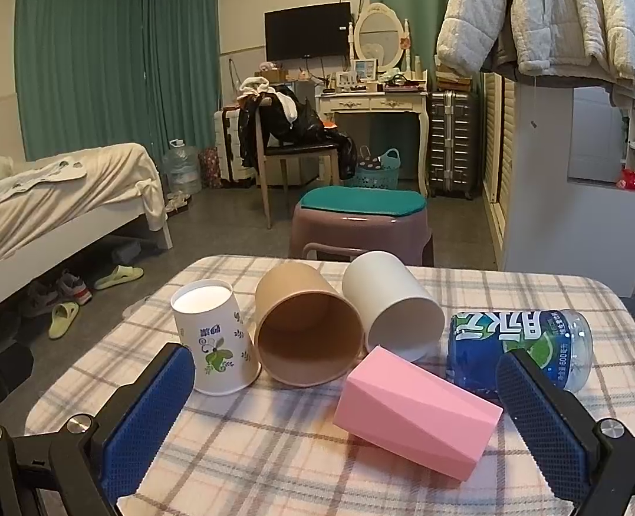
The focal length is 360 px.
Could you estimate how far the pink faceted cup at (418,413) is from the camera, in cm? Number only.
19.4

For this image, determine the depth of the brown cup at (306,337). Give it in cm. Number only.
34.7

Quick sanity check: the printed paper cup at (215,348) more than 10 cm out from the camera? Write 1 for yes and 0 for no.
1

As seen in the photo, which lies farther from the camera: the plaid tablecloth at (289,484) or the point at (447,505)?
plaid tablecloth at (289,484)

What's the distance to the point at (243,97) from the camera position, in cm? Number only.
181.8

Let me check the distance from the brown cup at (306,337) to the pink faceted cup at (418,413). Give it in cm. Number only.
16.8

